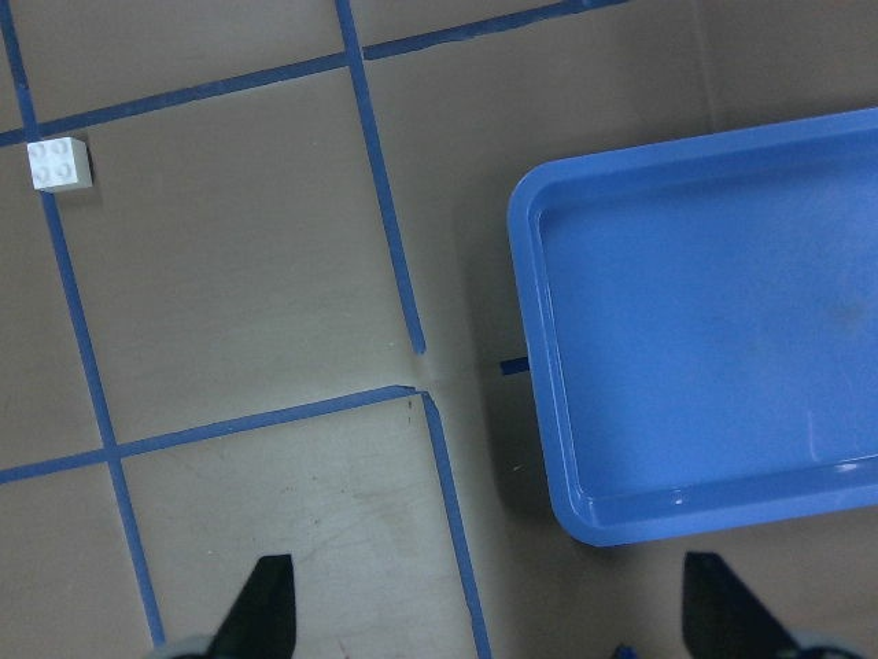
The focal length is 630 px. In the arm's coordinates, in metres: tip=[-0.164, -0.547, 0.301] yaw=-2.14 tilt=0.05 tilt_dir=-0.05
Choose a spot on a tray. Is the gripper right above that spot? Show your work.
Tray: at (696, 275)
Spot straight below the gripper: (470, 383)
Offset right in the picture ≈ 0.163 m
Offset up in the picture ≈ 0.078 m
Picture right, in the arm's axes = (cos(yaw), sin(yaw)) = (cos(-2.14), sin(-2.14)) = (-0.539, -0.842)
Picture up, in the arm's axes = (-sin(yaw), cos(yaw)) = (0.842, -0.539)
Move = offset right · picture right + offset up · picture up = 0.163 · (-0.539, -0.842) + 0.078 · (0.842, -0.539) = (-0.022, -0.179) m
New position = tip + move = (-0.164, -0.547) + (-0.022, -0.179) = (-0.186, -0.726) m
Length of the move = √((-0.022)² + (-0.179)²) = 0.180 m
Lined up (within 0.02 m)? 0.180 ≥ 0.02, so no
